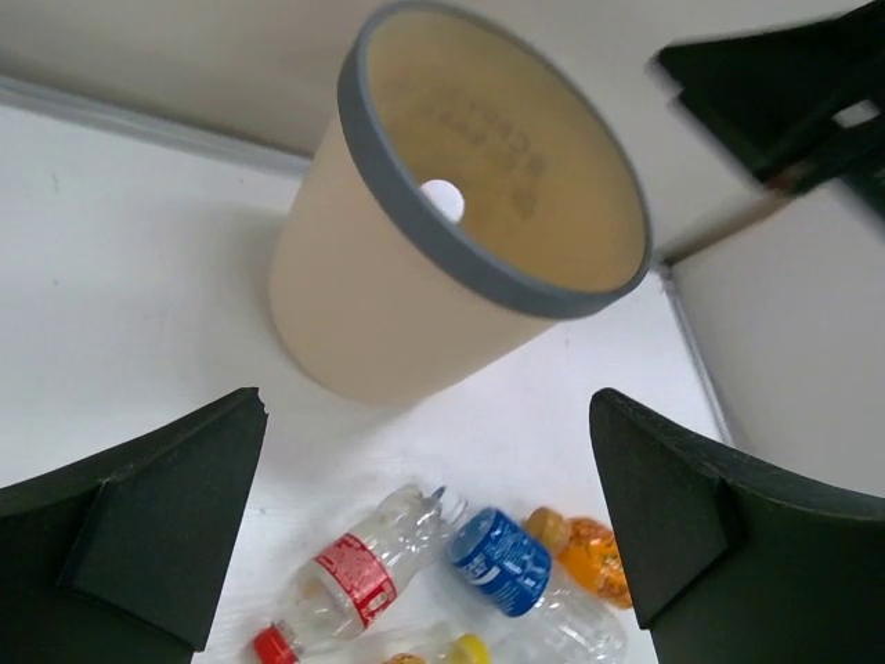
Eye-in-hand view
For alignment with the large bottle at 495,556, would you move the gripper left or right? The large bottle at 495,556? right.
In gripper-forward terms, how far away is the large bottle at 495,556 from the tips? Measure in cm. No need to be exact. The large bottle at 495,556: 5 centimeters.
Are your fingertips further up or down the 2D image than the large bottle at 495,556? The fingertips are further up in the 2D image.
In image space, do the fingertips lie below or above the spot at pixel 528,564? In the image, the fingertips are above the spot at pixel 528,564.
